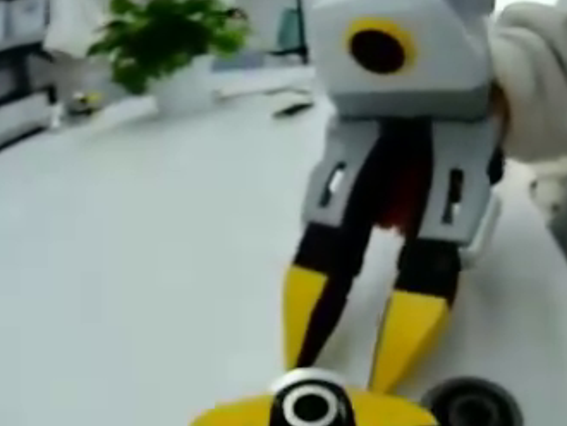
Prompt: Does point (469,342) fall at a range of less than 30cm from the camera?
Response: yes

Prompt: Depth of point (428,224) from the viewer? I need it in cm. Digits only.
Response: 13.5

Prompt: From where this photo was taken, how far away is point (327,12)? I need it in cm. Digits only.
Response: 12.8

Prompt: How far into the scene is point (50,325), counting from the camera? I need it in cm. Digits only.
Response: 18.9

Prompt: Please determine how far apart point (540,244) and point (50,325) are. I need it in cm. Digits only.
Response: 34.1

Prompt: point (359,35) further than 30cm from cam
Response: no

